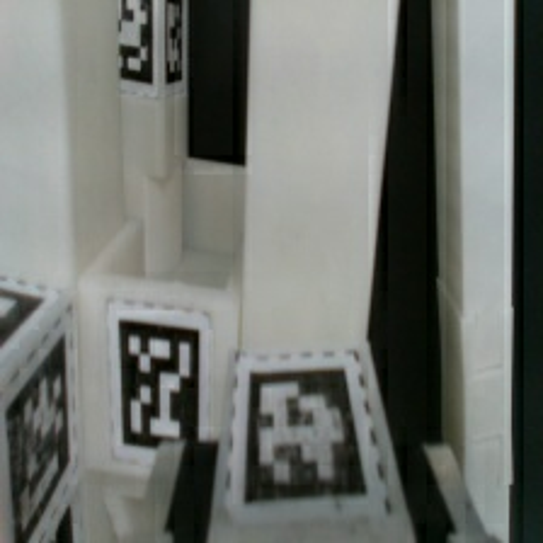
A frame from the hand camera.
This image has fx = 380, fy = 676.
Prompt: The surface at [88, 437] and the surface at [425, 427]: which of them is farther from the lens? Format: JSON
Response: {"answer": "surface at [425, 427]"}

Prompt: What's the camera's distance to the surface at [287, 168], in centimeters? Format: JSON
Response: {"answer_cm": 9.1}

Prompt: Compute the depth of the surface at [461, 110] in camera coordinates. (in centimeters) Format: JSON
Response: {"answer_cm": 16.1}

